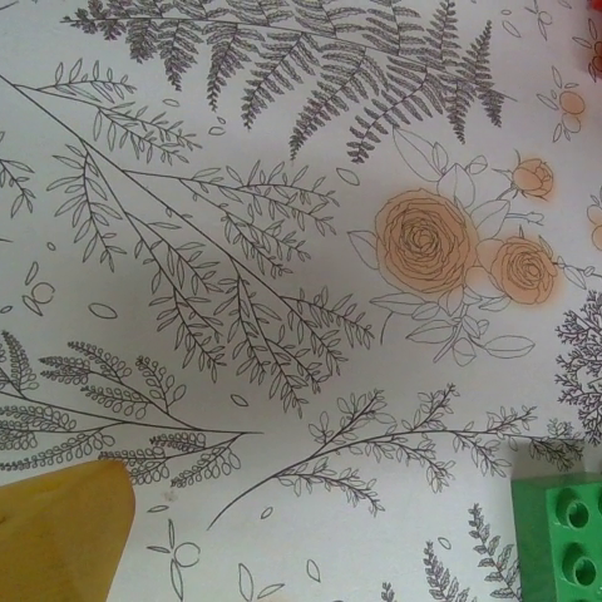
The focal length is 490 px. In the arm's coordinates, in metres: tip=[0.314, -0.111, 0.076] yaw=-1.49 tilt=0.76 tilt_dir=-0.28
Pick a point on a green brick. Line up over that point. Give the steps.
Green brick: at (575, 548)
Where the gripper would land: (311, 460)
Error right in the image ≈ 0.077 m
Error up in the image ≈ -0.027 m
Image right, in the arm's axes = (cos(yaw), sin(yaw)) = (cos(-1.49), sin(-1.49)) = (0.081, -0.997)
Image up, in the arm's axes = (-sin(yaw), cos(yaw)) = (0.997, 0.081)
Move = error right × image right + error up × image up = 0.077 × (0.081, -0.997) + (-0.027) × (0.997, 0.081) = (-0.021, -0.079) m
Goal = tip + move = (0.314, -0.111) + (-0.021, -0.079) = (0.293, -0.190) m
Length of the move = √((-0.021)² + (-0.079)²) = 0.082 m
Lined up before moving (within 0.02 m)? 0.082 ≥ 0.02, so no
